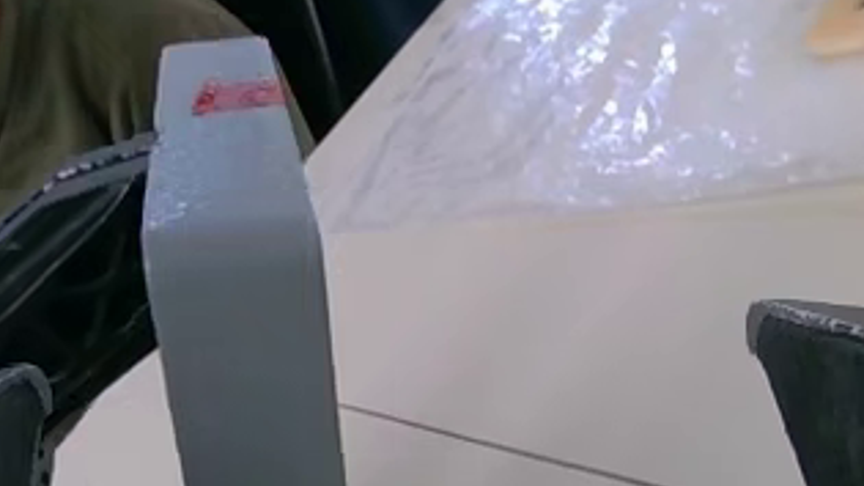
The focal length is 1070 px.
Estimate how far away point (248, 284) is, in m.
0.09
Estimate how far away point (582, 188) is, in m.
0.50
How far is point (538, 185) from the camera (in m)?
0.53
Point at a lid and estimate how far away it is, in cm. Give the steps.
Location: (250, 484)
Endpoints: (176, 438), (338, 409)
Span in the image = sqrt((338 - 176)^2 + (438 - 409)^2) = 165 px
True span ≈ 1.5 cm
Depth = focal length * true span / span in the image = 1070 * 1.5 / 165 = 9.7 cm
